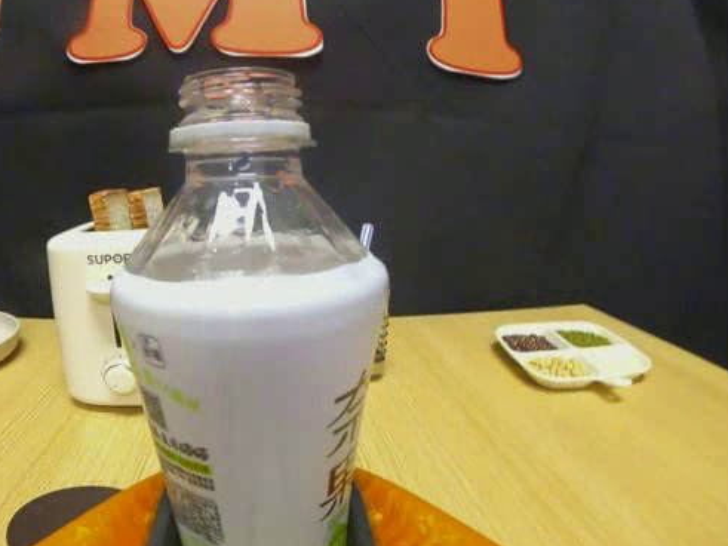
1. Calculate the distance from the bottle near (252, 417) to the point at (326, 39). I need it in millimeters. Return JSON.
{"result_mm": 591}
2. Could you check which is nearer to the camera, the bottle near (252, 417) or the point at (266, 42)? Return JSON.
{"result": "bottle near (252, 417)"}
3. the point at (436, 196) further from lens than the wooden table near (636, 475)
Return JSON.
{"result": true}
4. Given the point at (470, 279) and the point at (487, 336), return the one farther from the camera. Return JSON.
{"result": "point at (470, 279)"}
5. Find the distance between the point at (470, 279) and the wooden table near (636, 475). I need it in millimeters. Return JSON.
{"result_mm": 429}
